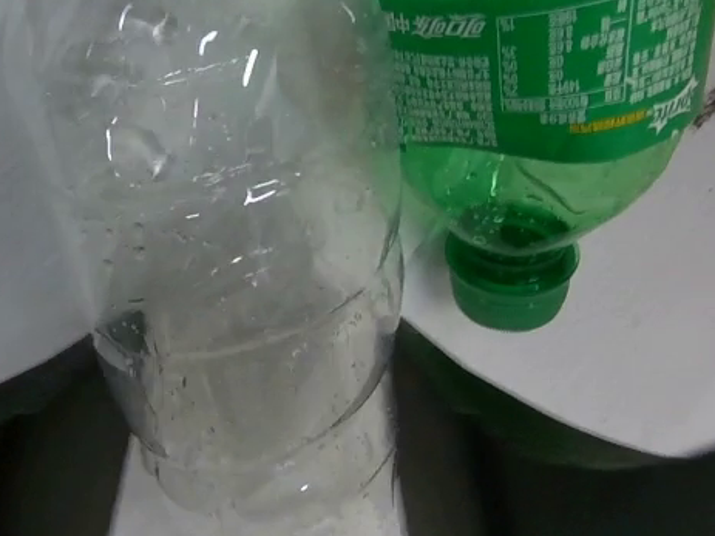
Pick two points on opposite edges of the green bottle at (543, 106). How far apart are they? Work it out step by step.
Real size ≈ 5.1 cm
Edge pixels: (399, 106), (700, 106)
Size in the image = 700 − 399 = 301 px
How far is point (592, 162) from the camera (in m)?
0.103
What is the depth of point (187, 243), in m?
0.132
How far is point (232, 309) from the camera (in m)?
0.137
